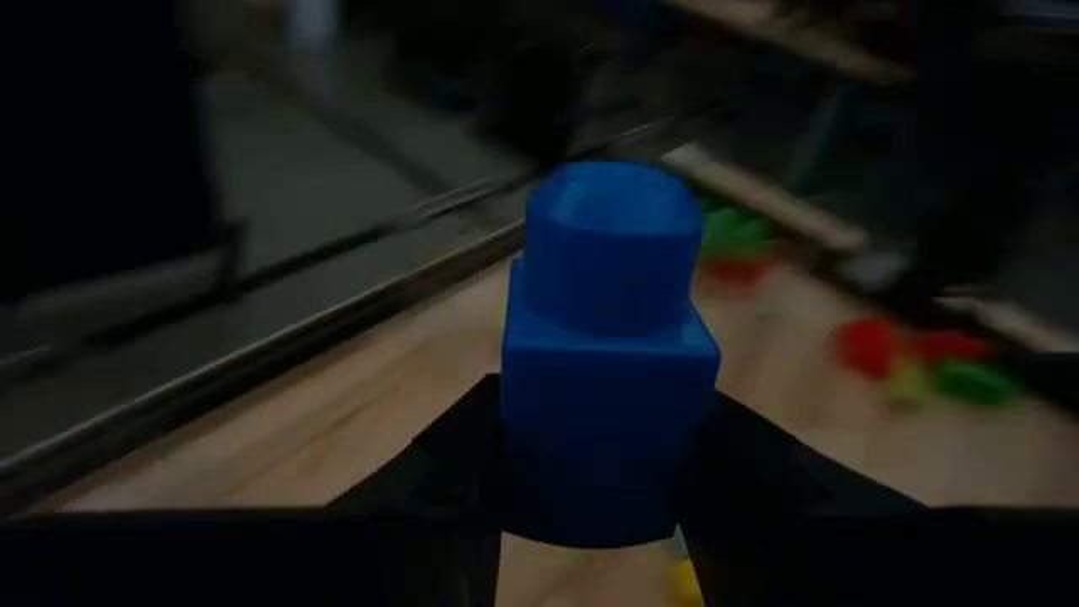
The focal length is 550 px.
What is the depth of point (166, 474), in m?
0.343
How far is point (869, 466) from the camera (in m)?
0.467
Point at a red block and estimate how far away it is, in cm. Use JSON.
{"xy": [867, 339], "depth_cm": 56.2}
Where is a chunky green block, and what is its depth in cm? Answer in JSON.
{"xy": [971, 381], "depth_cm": 55.0}
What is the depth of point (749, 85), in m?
3.420
